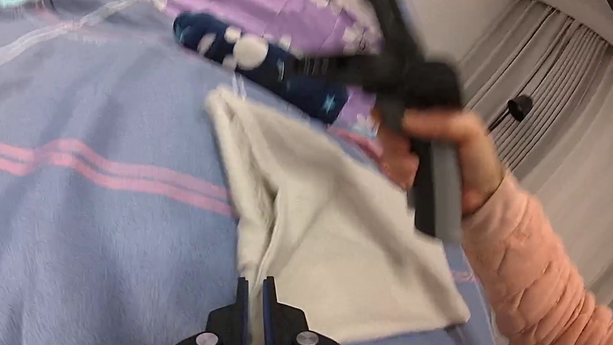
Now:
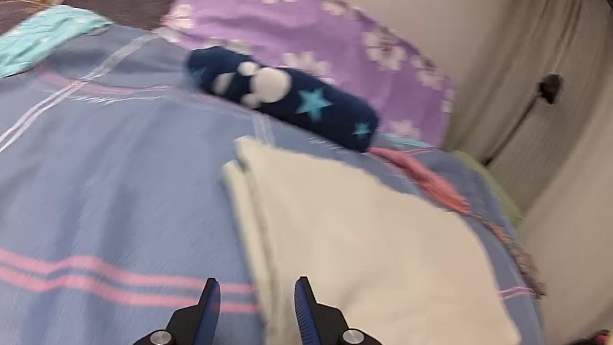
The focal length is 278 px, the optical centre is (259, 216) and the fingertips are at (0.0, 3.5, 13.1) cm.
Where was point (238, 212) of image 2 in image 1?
[218, 132]
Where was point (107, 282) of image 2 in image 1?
[91, 166]
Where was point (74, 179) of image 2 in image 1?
[62, 94]
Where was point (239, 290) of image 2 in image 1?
[216, 189]
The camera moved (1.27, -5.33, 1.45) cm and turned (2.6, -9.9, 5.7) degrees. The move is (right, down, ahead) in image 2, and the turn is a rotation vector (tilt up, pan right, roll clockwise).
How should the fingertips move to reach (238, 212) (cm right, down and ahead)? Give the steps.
Same point in image 1: (218, 132)
Lens distortion: small
With the camera's turn undone = (218, 132) rotated by (-2.6, 9.9, -5.7) degrees = (259, 149)
Parallax in y = 149 - 212 = -63 px
Pixels from centre = 149 - 216 = -67 px
Depth = (focal length · move down - pixels from centre · move ahead) / parallax = (278 · (-5.33) - (-67) · 1.45) / (-63) = (-1481.74 - (-97.15)) / (-63) = -1384.59 / (-63) = 22.0 cm
Right of the camera = (x - centre x) · depth / focal length = (238 - 259) · 22.0 / 278 = -1.7 cm
Down from the camera = (y - centre y) · depth / focal length = (212 - 216) · 22.0 / 278 = -0.3 cm
Offset = (right, down, depth) - fingertips = (-1.7, -0.3, 22.0) - (0.0, 3.5, 13.1) = (-1.7, -3.8, 8.9) cm
Would closing now pinch that exact spot? no
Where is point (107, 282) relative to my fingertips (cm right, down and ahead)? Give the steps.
Same point in image 1: (91, 166)
Lens distortion: too large to triangulate
Depth ≈ 14.0 cm
Right of the camera ≈ -8.8 cm
Down from the camera ≈ 3.8 cm
Offset = (right, down, depth) - fingertips = (-8.8, 3.8, 14.0) - (0.0, 3.5, 13.1) = (-8.8, 0.3, 0.9) cm
Would closing now pinch that exact spot? no
